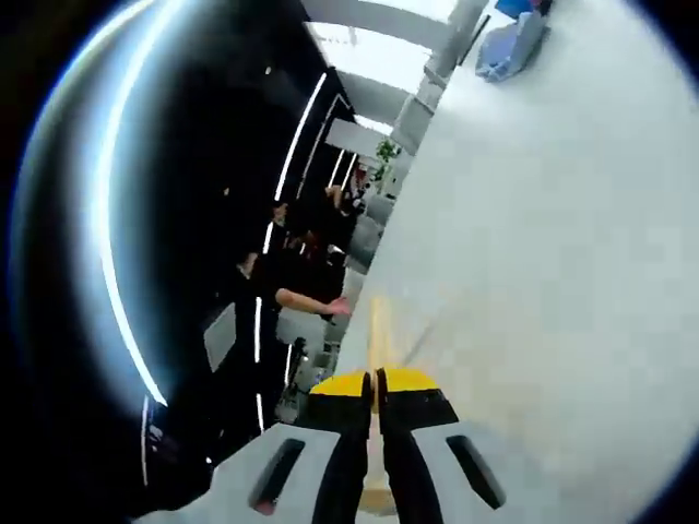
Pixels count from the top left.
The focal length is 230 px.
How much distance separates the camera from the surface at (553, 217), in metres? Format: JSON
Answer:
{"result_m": 0.119}
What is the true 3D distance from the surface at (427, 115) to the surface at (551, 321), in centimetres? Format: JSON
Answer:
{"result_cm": 137.5}
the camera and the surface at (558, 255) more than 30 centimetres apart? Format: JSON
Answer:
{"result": false}
